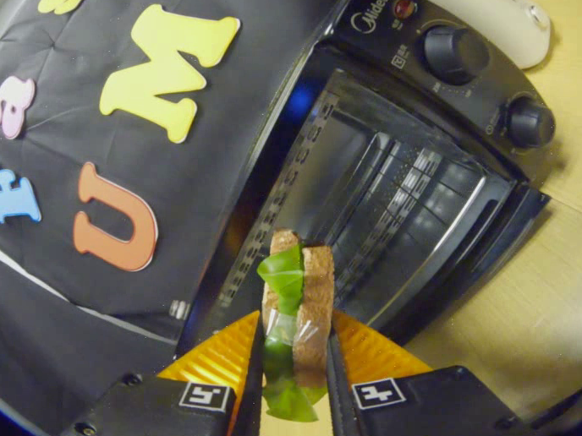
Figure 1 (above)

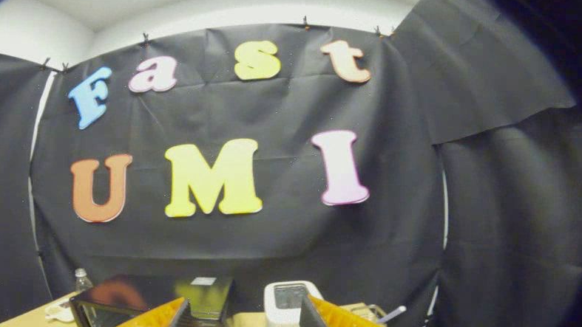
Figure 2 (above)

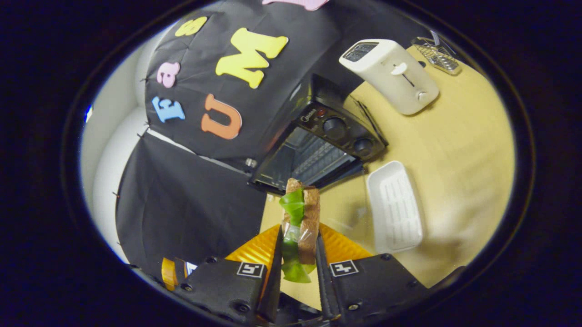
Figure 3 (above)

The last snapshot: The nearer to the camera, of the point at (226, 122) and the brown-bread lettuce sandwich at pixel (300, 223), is the brown-bread lettuce sandwich at pixel (300, 223).
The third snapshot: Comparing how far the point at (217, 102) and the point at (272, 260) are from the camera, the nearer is the point at (272, 260).
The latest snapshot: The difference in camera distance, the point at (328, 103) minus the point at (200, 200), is -87.0 cm.
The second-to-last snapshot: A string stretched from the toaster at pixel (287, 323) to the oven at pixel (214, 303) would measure 14.3 cm.
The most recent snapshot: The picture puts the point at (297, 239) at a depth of 11.0 cm.
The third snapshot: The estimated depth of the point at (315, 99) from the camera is 19.6 cm.
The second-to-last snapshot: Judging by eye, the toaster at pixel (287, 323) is 33.7 cm from the camera.
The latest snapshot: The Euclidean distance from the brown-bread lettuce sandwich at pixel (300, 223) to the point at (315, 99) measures 18.8 cm.
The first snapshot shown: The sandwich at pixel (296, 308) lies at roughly 11.9 cm from the camera.
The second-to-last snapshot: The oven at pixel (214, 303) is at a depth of 33.8 cm.
